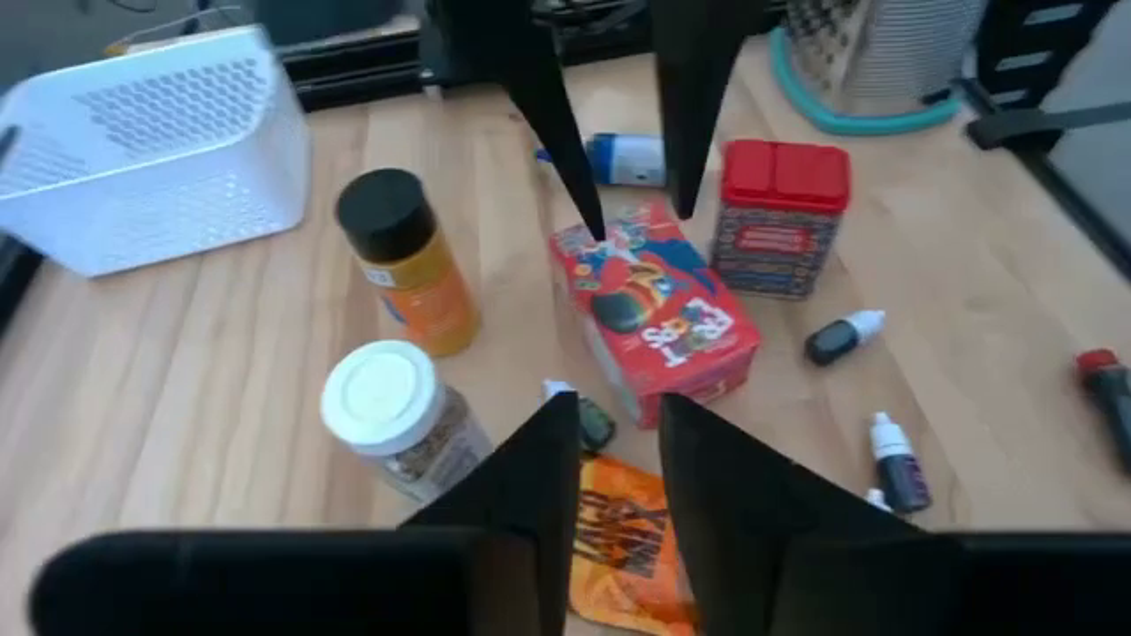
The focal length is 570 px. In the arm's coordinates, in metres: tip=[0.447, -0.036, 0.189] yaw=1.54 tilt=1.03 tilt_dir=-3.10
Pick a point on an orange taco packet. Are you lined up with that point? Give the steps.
Orange taco packet: pixel (630, 592)
Where the gripper would land if it went straight down: (643, 630)
Error right in the image: about -0.004 m
Error up in the image: about 0.013 m
Image right, in the arm's axes = (cos(yaw), sin(yaw)) = (cos(1.54), sin(1.54)) = (0.031, 1.000)
Image up, in the arm's axes = (-sin(yaw), cos(yaw)) = (-1.000, 0.031)
Move = error right * image right + error up * image up = -0.004 * (0.031, 1.000) + 0.013 * (-1.000, 0.031) = (-0.013, -0.004) m
Target = tip + move = (0.447, -0.036) + (-0.013, -0.004) = (0.434, -0.040) m
Length of the move = sqrt((-0.013)^2 + (-0.004)^2) = 0.014 m
Lined up (within 0.02 m)? 0.014 < 0.02, so yes
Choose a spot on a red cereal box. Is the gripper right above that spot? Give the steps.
Red cereal box: pixel (674, 336)
Where the gripper would land if it went straight down: (643, 630)
Error right in the image: about 0.025 m
Error up in the image: about 0.120 m
Image right, in the arm's axes = (cos(yaw), sin(yaw)) = (cos(1.54), sin(1.54)) = (0.031, 1.000)
Image up, in the arm's axes = (-sin(yaw), cos(yaw)) = (-1.000, 0.031)
Move = error right * image right + error up * image up = 0.025 * (0.031, 1.000) + 0.120 * (-1.000, 0.031) = (-0.119, 0.029) m
Target = tip + move = (0.447, -0.036) + (-0.119, 0.029) = (0.328, -0.007) m
Length of the move = sqrt((-0.119)^2 + 0.029^2) = 0.122 m
Lined up (within 0.02 m)? 0.122 >= 0.02, so no
